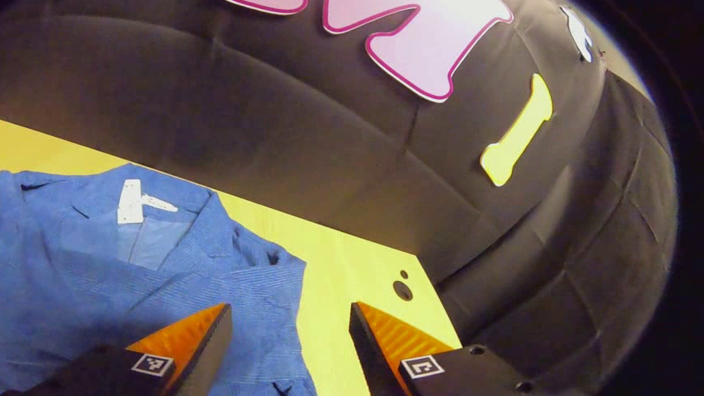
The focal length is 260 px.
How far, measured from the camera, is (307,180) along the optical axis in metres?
0.413

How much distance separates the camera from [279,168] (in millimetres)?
387

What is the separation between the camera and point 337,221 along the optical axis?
496mm

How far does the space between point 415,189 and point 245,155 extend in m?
0.312

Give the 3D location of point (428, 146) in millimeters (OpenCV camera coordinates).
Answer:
(136, -101, 428)

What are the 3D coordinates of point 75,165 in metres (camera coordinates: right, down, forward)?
(-0.405, -0.073, 0.219)

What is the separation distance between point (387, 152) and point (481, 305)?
2.222ft

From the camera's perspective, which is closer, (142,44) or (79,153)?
(142,44)

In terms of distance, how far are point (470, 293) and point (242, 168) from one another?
0.796 metres

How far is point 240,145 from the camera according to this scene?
336 millimetres

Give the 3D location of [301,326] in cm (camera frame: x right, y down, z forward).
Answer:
(-5.7, 18.7, 29.0)

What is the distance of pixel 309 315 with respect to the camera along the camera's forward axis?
31.4cm

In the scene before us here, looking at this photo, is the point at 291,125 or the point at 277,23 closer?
the point at 277,23

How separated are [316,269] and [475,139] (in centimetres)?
39.5

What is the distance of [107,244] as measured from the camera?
0.191 m

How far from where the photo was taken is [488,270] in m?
0.731

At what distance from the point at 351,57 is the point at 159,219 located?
0.357 metres

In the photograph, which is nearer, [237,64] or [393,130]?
[237,64]

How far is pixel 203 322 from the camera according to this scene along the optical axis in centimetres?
9.8

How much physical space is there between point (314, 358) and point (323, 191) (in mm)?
295

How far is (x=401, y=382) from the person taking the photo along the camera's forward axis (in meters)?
0.066
